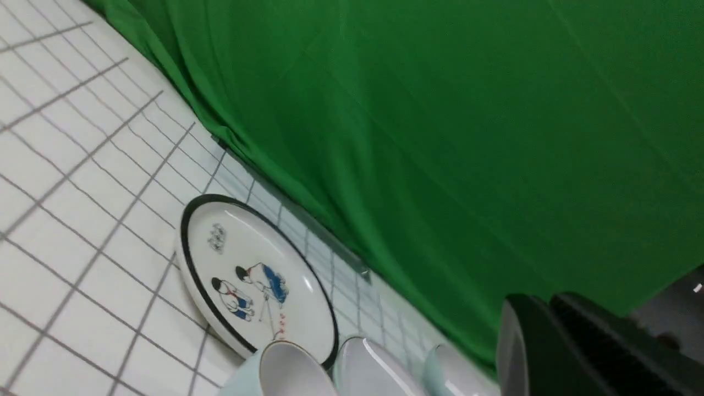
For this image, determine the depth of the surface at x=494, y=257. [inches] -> 30.6
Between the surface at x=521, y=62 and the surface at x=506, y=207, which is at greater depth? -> surface at x=506, y=207
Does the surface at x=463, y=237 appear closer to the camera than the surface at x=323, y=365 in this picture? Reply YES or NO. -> NO.
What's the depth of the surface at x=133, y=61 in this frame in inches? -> 22.2
